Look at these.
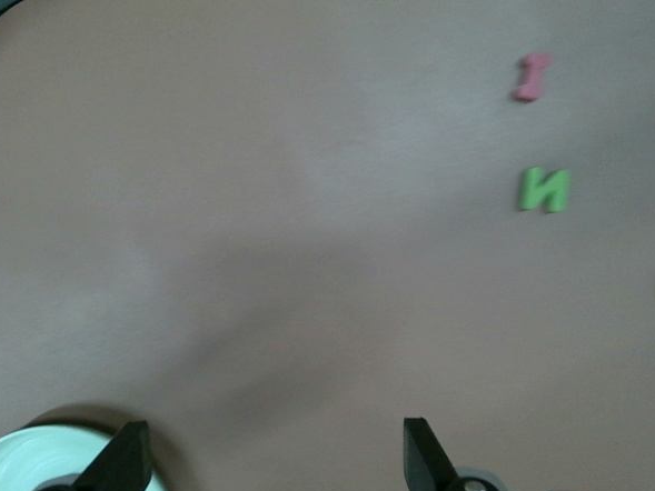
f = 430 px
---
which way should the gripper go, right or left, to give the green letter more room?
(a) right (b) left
b
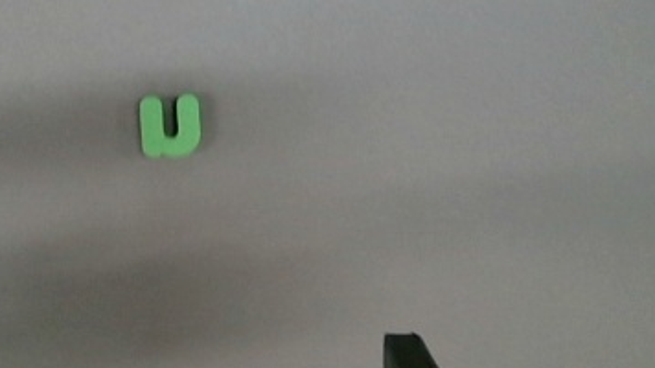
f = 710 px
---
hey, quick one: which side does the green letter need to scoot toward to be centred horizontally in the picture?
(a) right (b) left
a
